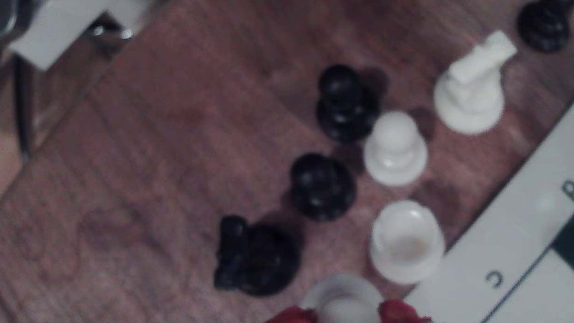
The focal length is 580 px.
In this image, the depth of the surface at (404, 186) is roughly 166 millimetres.
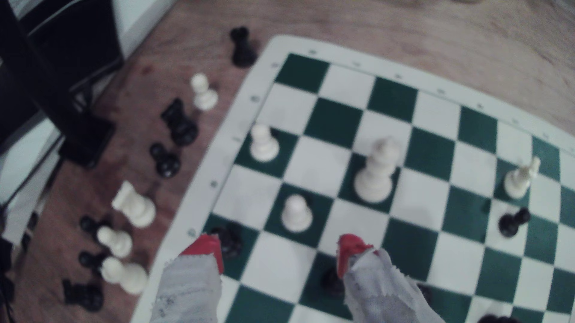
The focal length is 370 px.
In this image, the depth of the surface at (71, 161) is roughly 250 millimetres.
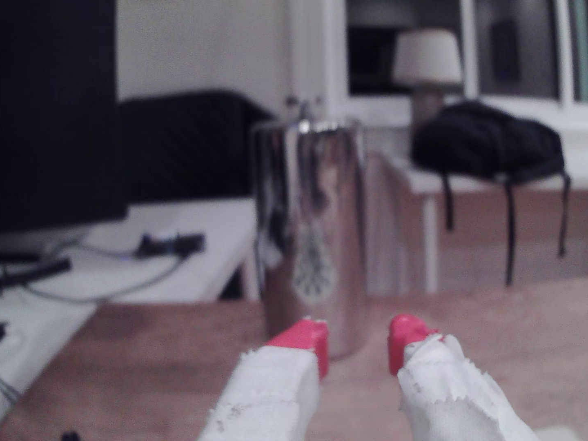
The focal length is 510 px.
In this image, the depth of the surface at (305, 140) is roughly 338 millimetres.
